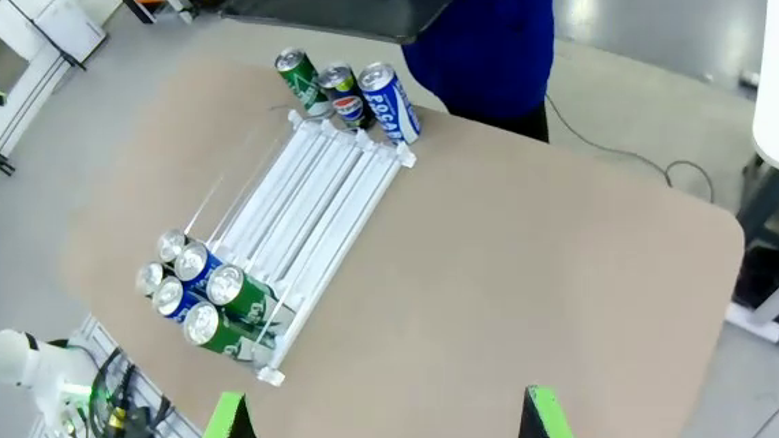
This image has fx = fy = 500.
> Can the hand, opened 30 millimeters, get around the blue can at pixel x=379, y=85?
No
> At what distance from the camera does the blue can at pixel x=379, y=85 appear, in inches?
~24.8 inches
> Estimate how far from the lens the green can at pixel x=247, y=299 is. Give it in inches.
~22.3 inches
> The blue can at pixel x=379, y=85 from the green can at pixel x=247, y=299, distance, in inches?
~12.6 inches
